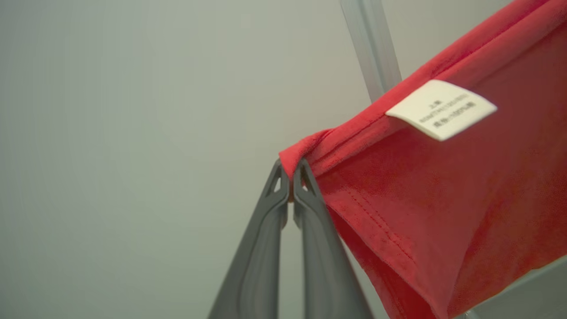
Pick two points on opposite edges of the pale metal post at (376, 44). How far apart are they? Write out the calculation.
Real span ≈ 7.6 cm
Opposite edges: (355, 51), (392, 40)
Span in the image = sqrt((392 - 355)^2 + (51 - 40)^2) = 39 px
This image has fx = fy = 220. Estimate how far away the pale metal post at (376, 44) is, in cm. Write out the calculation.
Depth = focal length * real span / span in the image = 220 * 7.6 / 39 = 42.9 cm
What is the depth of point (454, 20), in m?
0.410
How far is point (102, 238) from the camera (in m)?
0.434
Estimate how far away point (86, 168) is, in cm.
39.2
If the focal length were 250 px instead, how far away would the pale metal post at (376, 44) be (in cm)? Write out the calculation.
Depth = focal length * real span / span in the image = 250 * 7.6 / 39 = 48.7 cm
